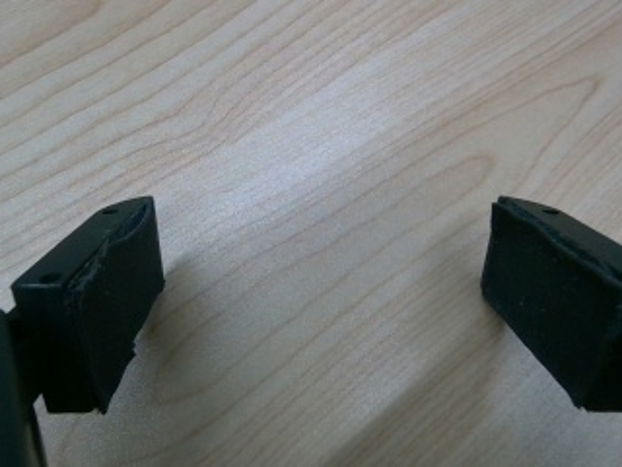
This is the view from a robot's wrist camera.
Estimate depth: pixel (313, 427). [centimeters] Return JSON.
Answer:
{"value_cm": 8.9}
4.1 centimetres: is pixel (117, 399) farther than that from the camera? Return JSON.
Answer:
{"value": true}
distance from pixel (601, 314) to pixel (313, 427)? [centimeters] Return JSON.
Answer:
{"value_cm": 5.7}
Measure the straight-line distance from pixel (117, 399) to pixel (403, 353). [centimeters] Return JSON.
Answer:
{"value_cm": 6.4}
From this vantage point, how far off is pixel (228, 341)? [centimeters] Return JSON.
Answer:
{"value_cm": 9.6}
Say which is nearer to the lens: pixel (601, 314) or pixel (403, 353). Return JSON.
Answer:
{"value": "pixel (601, 314)"}
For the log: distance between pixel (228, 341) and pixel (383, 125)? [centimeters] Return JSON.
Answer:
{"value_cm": 7.4}
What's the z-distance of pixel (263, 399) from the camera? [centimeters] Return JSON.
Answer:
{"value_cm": 9.1}
